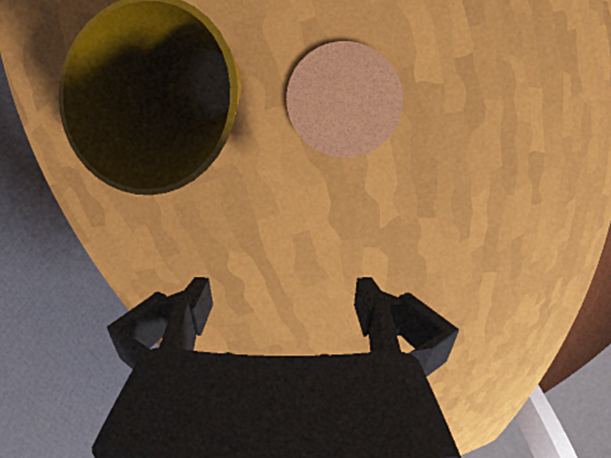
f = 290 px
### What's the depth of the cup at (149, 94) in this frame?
From the lens, the cup at (149, 94) is about 16.6 cm away.

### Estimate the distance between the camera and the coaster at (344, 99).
The coaster at (344, 99) sits 20.4 cm from the camera.

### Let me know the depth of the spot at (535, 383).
The spot at (535, 383) sits 58.5 cm from the camera.

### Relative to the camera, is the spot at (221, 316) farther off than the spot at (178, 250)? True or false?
True

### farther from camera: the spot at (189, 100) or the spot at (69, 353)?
Between the spot at (69, 353) and the spot at (189, 100), the one that lies farther from the camera is the spot at (69, 353).

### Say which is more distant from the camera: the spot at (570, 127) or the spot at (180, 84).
Given the spot at (570, 127) and the spot at (180, 84), the farther one from the lens is the spot at (570, 127).

